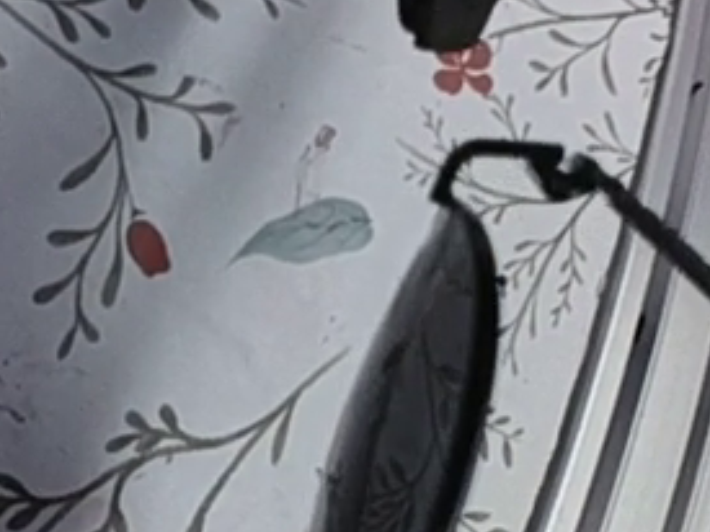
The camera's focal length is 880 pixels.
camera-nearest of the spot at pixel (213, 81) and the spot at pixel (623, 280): The spot at pixel (213, 81).
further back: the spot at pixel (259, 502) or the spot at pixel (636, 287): The spot at pixel (636, 287).
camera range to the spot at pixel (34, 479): 5.5 inches.
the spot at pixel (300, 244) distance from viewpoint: 6.7 inches.
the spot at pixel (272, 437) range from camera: 6.4 inches.
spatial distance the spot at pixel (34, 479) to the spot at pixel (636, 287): 5.8 inches.
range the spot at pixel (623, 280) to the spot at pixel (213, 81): 4.4 inches.
